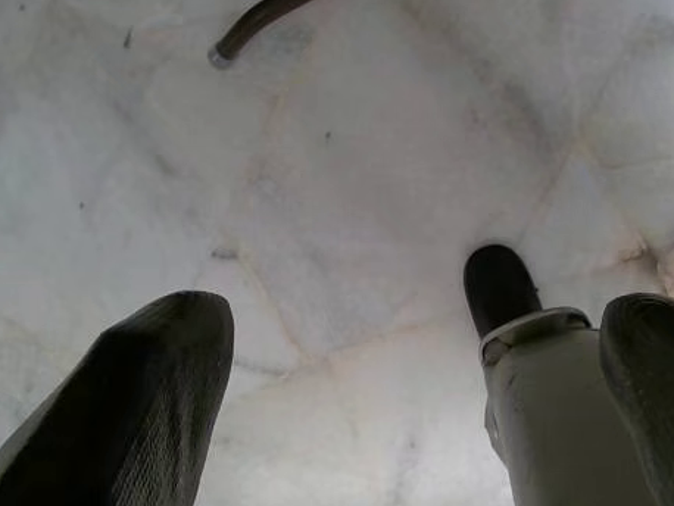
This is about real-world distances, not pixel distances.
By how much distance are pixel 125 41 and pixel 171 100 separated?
9.0 cm

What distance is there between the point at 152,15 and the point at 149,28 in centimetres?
1.5

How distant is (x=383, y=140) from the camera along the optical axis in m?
0.636

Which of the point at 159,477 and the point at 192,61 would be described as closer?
the point at 159,477

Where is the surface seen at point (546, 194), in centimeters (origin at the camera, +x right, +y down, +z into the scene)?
(21.6, -6.0, 60.5)

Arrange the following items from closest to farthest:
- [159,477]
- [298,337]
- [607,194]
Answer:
1. [159,477]
2. [607,194]
3. [298,337]

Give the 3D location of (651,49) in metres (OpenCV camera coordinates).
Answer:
(0.313, -0.204, 0.582)

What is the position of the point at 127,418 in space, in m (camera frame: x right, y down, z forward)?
(-0.022, 0.017, 0.063)

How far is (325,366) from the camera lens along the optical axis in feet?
2.159

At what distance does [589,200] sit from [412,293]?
205 mm

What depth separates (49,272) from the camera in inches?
28.71

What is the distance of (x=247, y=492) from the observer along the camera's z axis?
2.244ft

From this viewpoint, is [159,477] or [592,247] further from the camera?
[592,247]

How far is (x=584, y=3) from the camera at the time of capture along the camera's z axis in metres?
0.593

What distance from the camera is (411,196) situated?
0.632 meters

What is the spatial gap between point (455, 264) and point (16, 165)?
20.88 inches

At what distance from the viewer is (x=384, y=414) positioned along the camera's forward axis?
0.646 metres

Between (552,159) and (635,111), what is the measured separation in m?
0.093

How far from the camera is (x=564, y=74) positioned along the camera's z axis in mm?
599

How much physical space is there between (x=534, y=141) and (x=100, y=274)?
50.7cm

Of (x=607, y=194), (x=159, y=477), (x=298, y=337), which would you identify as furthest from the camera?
(x=298, y=337)

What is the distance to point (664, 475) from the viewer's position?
7.9 cm
